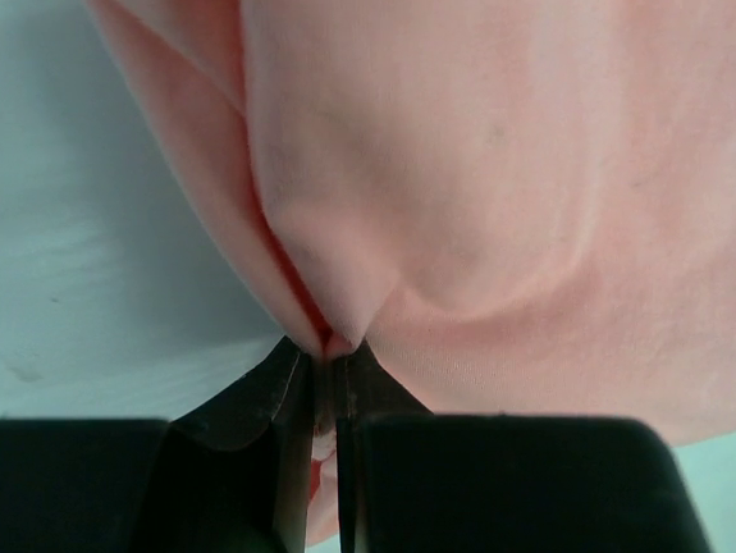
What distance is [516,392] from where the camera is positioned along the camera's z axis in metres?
0.180

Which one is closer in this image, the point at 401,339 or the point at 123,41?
the point at 123,41

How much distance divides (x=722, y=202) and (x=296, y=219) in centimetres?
15.0

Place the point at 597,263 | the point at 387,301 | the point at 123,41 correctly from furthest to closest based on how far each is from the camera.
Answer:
the point at 597,263
the point at 387,301
the point at 123,41

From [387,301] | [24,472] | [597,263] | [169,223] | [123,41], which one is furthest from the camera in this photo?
[597,263]

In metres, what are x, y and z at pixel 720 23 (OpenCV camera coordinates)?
(0.100, -0.072, 0.145)

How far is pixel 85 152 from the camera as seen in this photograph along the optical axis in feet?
0.335

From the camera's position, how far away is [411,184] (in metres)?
0.131

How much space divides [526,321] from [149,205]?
122 mm

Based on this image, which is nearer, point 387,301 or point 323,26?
point 323,26

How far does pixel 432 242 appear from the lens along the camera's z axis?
0.142m

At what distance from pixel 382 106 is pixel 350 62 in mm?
13

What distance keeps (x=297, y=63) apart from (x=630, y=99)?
100mm

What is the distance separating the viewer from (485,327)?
164 mm

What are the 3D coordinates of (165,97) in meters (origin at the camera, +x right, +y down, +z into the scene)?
(-0.043, -0.038, 0.104)

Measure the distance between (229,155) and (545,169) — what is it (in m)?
0.090

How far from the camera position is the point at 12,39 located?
0.088 m

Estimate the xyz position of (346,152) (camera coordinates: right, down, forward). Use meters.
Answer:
(-0.005, -0.030, 0.122)

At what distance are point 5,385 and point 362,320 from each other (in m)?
0.095

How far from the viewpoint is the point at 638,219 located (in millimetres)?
170

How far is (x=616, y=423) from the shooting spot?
0.112 feet

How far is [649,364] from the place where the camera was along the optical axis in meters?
0.194

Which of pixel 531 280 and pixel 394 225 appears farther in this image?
pixel 531 280
